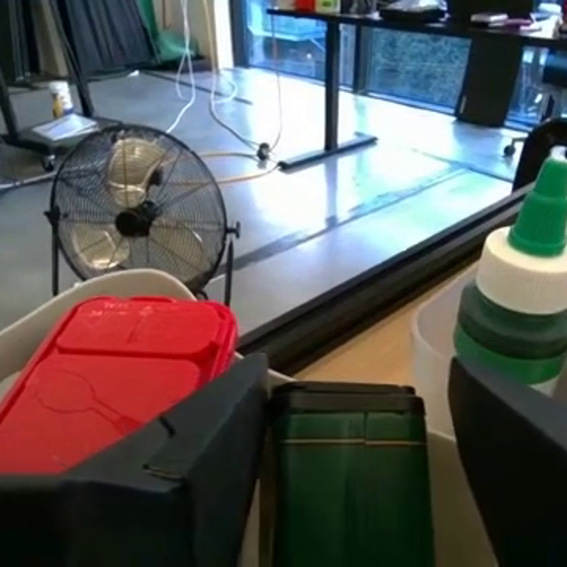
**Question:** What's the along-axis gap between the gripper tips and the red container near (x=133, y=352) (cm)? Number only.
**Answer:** 1.6

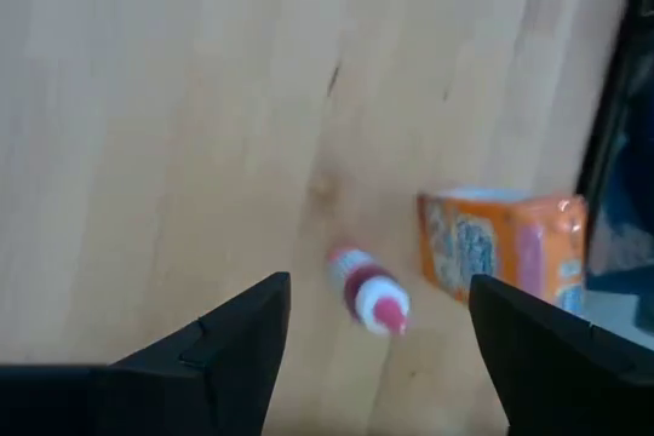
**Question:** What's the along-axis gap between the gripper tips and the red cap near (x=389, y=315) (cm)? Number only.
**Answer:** 8.0

